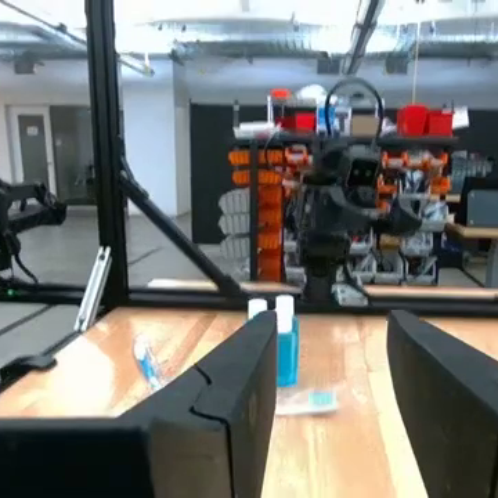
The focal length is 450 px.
Input: What direction should the gripper shift laterally to get farther from the white cap at column 288, row 299?
Output: right
Input: Please state how far the white cap at column 288, row 299 has to travel left/right, up/down and forward/back, in directions relative to the camera, to get to the bottle at column 291, row 360.
Output: 0 centimeters to the right, 7 centimeters down, 3 centimeters back
